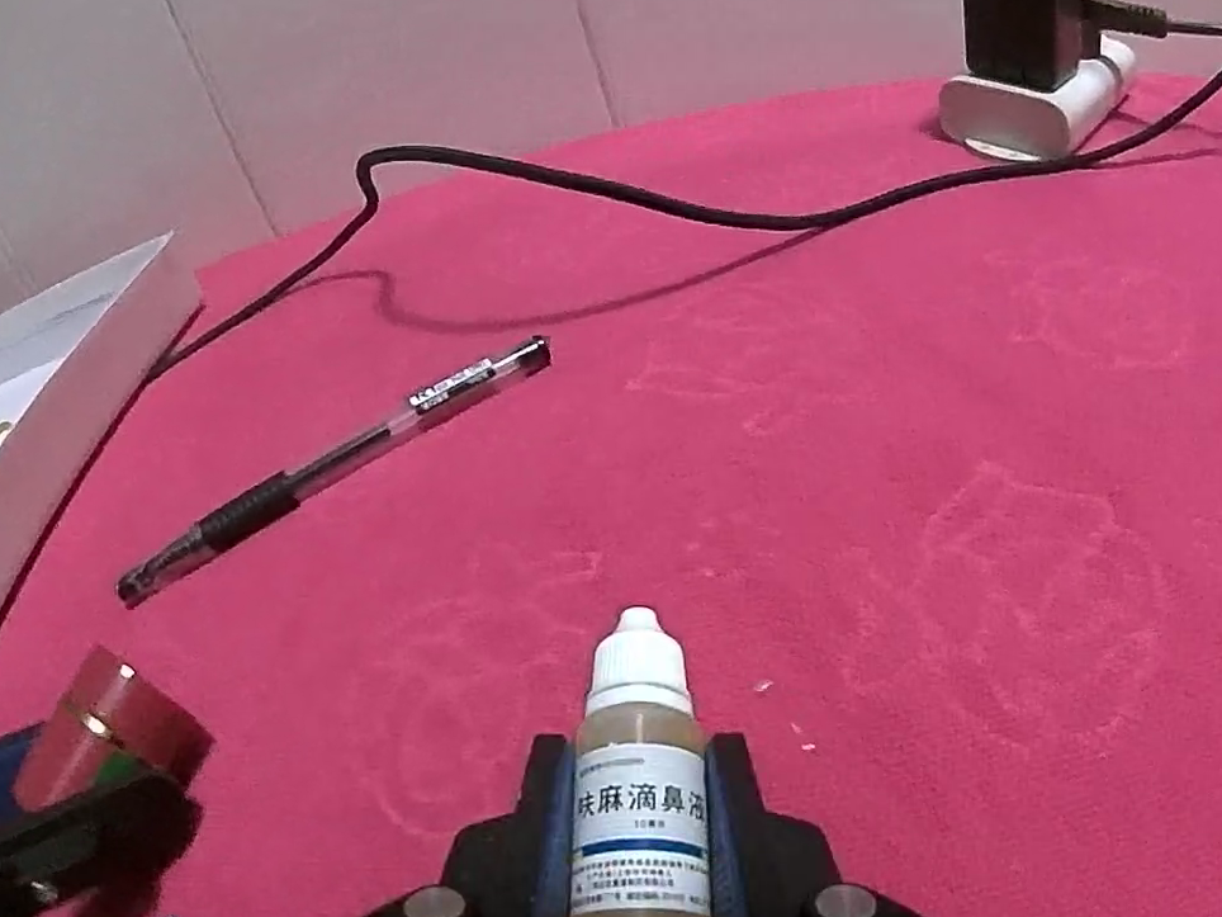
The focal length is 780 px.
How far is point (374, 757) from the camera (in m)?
0.147
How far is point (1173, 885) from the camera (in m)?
0.094
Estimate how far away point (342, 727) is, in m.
0.154
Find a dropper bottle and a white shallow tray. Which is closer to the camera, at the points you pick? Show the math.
Dropper bottle: at (642, 793), depth ≈ 10.6 cm
White shallow tray: at (85, 340), depth ≈ 24.8 cm
Compare the depths: 10.6 < 24.8
Answer: dropper bottle
